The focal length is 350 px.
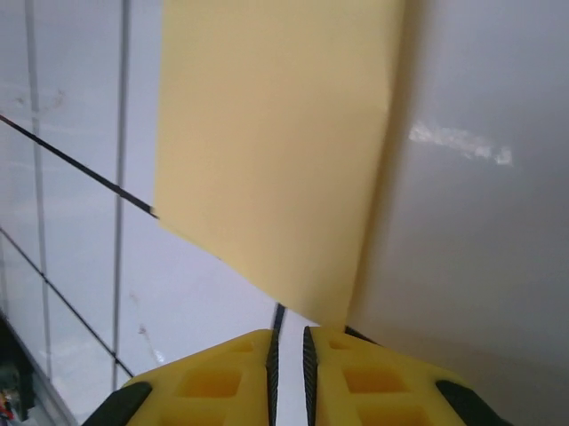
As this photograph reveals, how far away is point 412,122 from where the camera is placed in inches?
3.06

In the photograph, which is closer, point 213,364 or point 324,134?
point 213,364

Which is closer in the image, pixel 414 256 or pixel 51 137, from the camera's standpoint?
pixel 414 256

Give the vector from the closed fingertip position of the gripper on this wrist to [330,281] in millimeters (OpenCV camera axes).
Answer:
(11, -16, 5)

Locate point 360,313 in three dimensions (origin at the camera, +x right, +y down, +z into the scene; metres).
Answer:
(0.021, 0.026, 0.094)

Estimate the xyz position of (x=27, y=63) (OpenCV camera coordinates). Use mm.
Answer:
(-150, -90, 203)

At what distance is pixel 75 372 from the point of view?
244 mm

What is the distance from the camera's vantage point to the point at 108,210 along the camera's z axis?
17.2cm

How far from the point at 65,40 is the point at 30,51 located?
46mm

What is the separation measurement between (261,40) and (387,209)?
2.33 inches

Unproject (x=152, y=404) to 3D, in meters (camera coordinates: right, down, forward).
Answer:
(-0.022, 0.031, 0.057)

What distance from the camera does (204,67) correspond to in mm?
115

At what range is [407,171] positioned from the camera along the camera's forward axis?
8.0 centimetres

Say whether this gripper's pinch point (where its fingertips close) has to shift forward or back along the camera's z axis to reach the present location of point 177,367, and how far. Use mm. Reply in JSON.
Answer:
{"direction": "back", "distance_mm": 24}

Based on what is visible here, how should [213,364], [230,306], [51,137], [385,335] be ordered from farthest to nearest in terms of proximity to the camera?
[51,137] > [230,306] > [385,335] > [213,364]

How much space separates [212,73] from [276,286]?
72 mm

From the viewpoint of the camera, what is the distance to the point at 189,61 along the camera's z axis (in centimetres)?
11.9

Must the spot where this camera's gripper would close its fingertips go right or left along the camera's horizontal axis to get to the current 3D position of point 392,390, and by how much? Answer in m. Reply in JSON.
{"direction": "right", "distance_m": 0.019}

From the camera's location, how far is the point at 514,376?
7.4cm

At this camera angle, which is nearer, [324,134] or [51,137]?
[324,134]

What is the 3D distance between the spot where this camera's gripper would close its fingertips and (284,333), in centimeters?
2.0

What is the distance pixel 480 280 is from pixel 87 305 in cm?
21.3

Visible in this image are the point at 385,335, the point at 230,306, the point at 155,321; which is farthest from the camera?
the point at 155,321

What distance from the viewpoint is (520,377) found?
0.07 metres

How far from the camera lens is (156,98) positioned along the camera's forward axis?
134mm

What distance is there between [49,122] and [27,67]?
0.128 ft

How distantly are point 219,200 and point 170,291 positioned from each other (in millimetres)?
54
